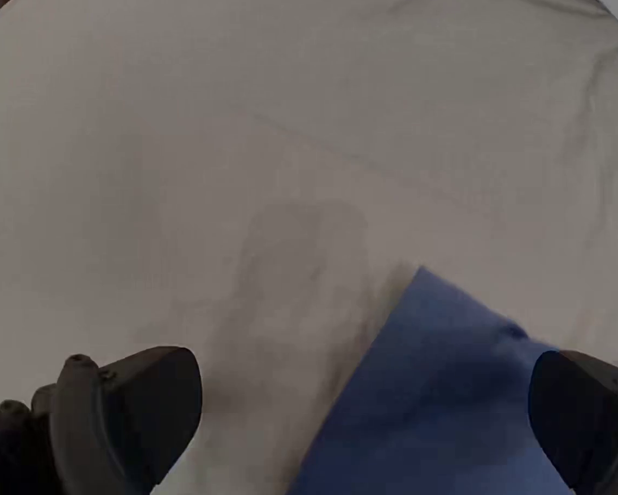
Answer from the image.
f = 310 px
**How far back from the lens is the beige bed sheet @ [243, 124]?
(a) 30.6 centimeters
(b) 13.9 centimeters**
(b) 13.9 centimeters

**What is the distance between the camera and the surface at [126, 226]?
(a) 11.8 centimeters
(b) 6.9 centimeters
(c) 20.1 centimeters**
(a) 11.8 centimeters

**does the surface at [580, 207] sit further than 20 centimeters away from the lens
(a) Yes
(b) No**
(b) No

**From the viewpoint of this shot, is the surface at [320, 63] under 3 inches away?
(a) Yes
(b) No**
(b) No

